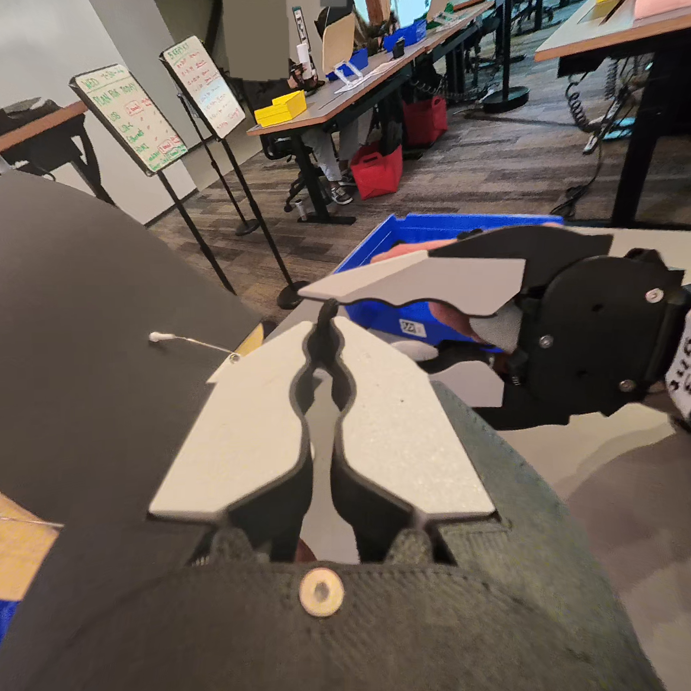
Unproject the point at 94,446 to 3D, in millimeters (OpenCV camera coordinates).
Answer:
(-235, 94, 309)

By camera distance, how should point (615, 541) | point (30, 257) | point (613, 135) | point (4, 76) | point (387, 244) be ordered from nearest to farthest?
point (615, 541) < point (30, 257) < point (387, 244) < point (613, 135) < point (4, 76)

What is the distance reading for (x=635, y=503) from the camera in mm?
344

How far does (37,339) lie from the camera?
329 millimetres

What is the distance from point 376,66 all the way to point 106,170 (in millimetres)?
3009

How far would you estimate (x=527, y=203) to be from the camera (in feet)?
6.880

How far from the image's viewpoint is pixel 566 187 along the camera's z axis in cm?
209.2

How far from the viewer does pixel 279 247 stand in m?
2.698

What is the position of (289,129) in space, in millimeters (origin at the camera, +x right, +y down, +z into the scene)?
(-367, -1399, 2251)

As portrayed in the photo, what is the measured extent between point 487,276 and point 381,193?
2.828 meters

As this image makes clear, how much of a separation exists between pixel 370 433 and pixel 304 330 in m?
0.048

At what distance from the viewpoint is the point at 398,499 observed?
0.065 metres

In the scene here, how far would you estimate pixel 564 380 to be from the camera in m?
0.166

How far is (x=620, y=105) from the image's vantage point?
242.7cm

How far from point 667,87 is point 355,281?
1.776 m

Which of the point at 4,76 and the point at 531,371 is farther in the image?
the point at 4,76

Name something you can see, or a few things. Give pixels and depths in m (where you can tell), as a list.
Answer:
- black board (44, 317): 0.342 m
- grey table (628, 452): 0.377 m
- blue bin (395, 232)

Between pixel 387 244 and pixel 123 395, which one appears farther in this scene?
pixel 387 244
